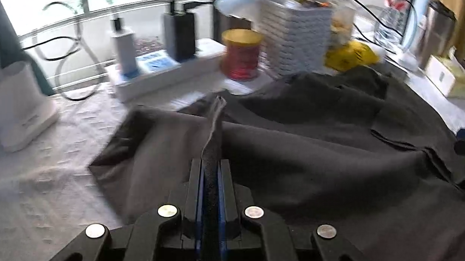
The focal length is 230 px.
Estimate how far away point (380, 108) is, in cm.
25.1
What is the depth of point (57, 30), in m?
1.419
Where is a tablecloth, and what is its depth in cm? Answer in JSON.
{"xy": [24, 198], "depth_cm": 16.4}
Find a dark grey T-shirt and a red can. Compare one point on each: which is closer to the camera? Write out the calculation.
Dark grey T-shirt: at (307, 160), depth: about 18.2 cm
Red can: at (241, 54), depth: about 31.3 cm
Compare the depths: 18.2 < 31.3
Closer to the camera: dark grey T-shirt
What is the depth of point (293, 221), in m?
0.163
